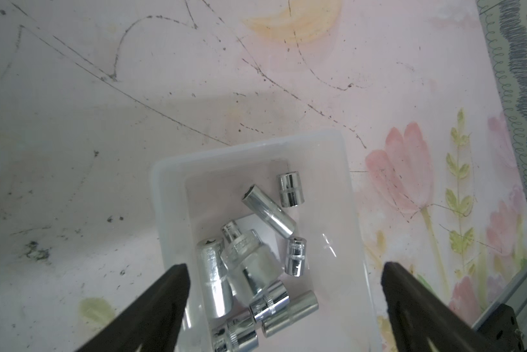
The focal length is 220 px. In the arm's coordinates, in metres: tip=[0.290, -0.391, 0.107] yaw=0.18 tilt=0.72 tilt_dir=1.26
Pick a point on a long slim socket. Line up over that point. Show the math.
Long slim socket: pixel (255, 199)
Going straight down, the gripper lands at: (247, 240)
Error right in the picture ≈ 0.007 m
Error up in the picture ≈ 0.028 m
Picture right, in the arm's axes = (cos(yaw), sin(yaw)) = (cos(0.18), sin(0.18)) = (0.984, 0.179)
Picture up, in the arm's axes = (-sin(yaw), cos(yaw)) = (-0.179, 0.984)
Move = error right · picture right + error up · picture up = 0.007 · (0.984, 0.179) + 0.028 · (-0.179, 0.984) = (0.002, 0.029) m
Target = tip + move = (0.290, -0.391) + (0.002, 0.029) = (0.292, -0.362) m
Length of the move = √(0.002² + 0.029²) = 0.029 m
Lined up already (within 0.02 m)? 0.029 ≥ 0.02, so no
